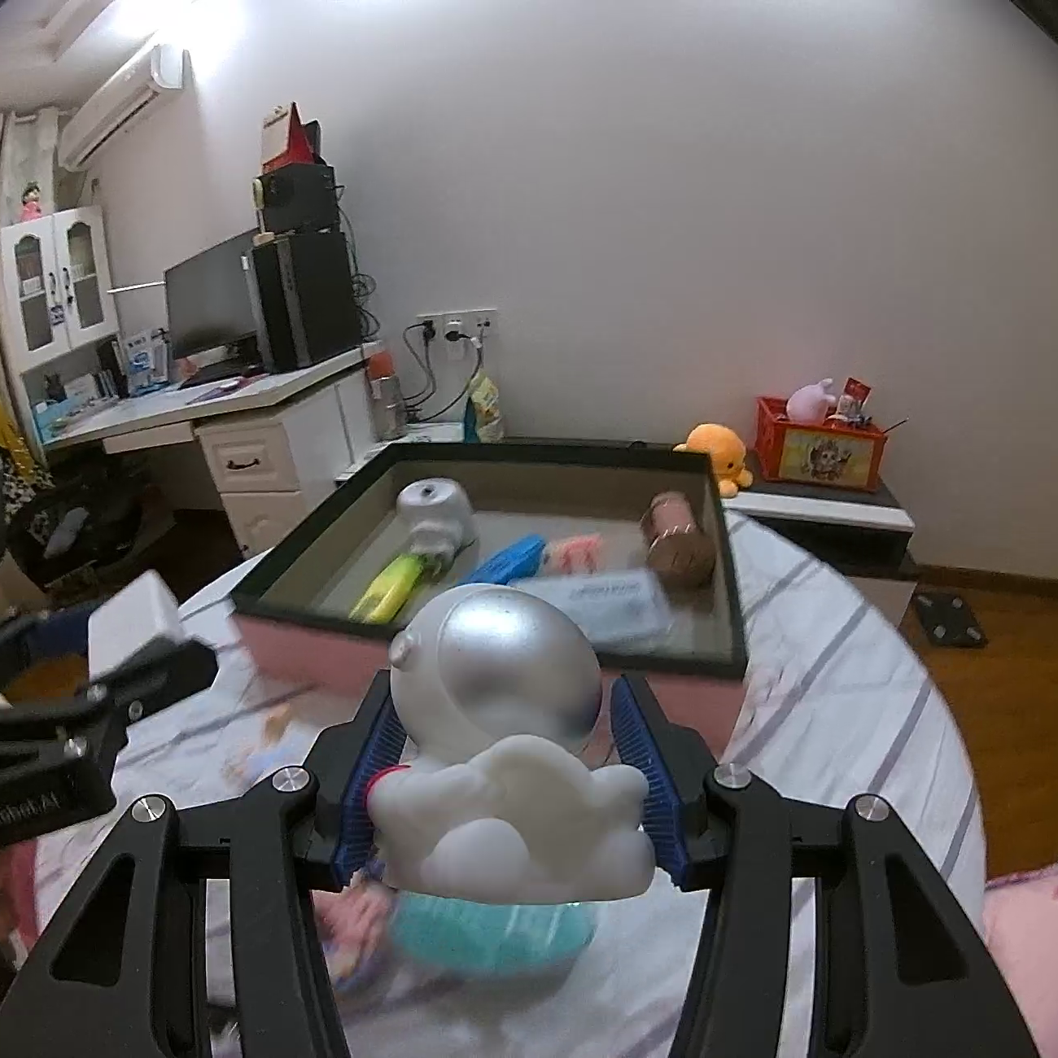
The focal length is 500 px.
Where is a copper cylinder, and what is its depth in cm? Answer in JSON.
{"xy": [681, 556], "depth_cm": 30.2}
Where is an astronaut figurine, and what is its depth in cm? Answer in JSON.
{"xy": [496, 684], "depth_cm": 9.3}
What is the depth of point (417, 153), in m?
1.065
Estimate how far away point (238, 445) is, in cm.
109.5
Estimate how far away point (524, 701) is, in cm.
9.3
